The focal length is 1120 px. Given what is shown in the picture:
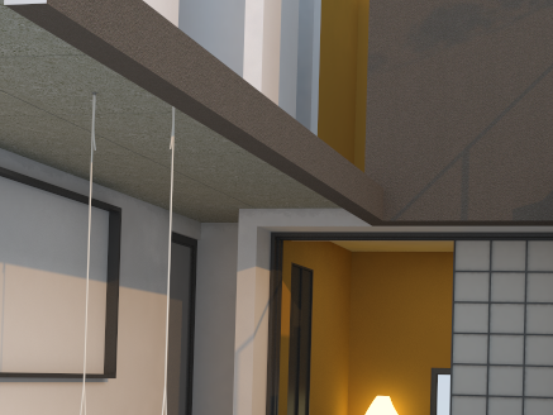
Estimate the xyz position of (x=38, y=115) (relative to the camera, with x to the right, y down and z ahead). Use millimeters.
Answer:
(-1270, -480, 6365)

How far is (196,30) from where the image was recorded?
10.7 m

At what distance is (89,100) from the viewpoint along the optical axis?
5.95 meters

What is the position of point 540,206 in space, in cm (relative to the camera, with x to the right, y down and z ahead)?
(200, -2, 839)

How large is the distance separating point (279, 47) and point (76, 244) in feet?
9.47

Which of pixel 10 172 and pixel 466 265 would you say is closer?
pixel 10 172

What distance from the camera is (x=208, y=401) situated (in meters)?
10.2

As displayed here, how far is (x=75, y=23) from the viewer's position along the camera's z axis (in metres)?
4.17

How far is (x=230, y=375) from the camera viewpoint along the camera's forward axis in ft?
33.3

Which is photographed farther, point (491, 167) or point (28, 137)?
point (491, 167)

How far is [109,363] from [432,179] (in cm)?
283

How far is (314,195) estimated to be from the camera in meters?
8.60

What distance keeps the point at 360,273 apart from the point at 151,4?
4.11 meters

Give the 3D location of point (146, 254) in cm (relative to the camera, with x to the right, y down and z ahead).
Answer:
(-105, 40, 931)

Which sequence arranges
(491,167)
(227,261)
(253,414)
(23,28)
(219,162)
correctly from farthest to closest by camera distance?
(227,261) → (253,414) → (491,167) → (219,162) → (23,28)

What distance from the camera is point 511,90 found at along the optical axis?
8602mm

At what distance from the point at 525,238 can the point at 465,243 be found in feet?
1.69

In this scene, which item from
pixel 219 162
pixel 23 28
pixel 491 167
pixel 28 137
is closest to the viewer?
pixel 23 28

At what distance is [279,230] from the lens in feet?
31.7

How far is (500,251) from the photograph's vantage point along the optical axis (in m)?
9.21

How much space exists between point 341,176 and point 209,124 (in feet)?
6.72

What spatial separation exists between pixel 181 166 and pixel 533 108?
277 centimetres

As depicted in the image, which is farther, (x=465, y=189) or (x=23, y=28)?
(x=465, y=189)
